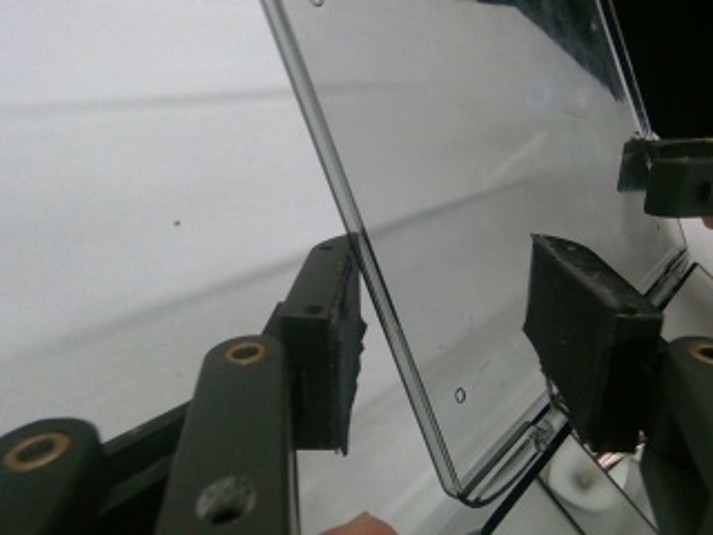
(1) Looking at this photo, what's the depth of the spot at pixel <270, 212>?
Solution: I'd estimate 18.9 cm.
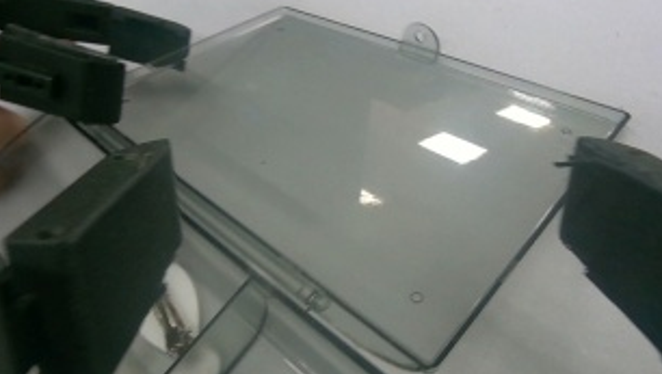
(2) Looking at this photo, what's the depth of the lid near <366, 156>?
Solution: I'd estimate 19.0 cm.
